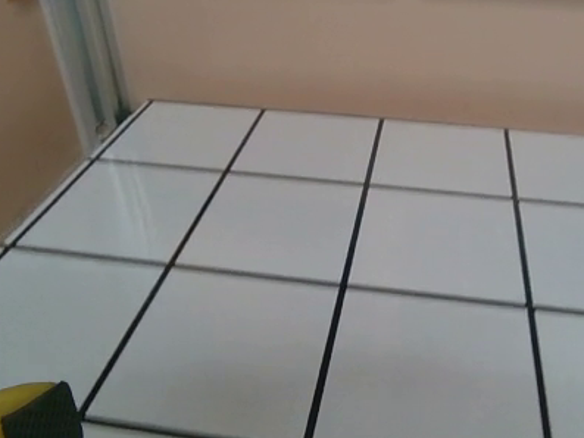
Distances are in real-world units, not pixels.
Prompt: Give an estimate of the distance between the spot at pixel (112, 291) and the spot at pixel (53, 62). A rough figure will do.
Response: ~248 millimetres

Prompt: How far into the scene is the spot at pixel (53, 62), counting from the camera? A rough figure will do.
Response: ~482 millimetres

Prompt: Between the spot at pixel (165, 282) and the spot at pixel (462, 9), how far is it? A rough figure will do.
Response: ~296 millimetres

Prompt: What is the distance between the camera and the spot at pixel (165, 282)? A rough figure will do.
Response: ~327 millimetres

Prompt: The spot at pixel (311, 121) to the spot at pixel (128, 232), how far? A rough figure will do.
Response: ~179 millimetres

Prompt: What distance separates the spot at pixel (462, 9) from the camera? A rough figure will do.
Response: ~428 millimetres

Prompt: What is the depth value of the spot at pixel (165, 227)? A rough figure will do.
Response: ~367 millimetres

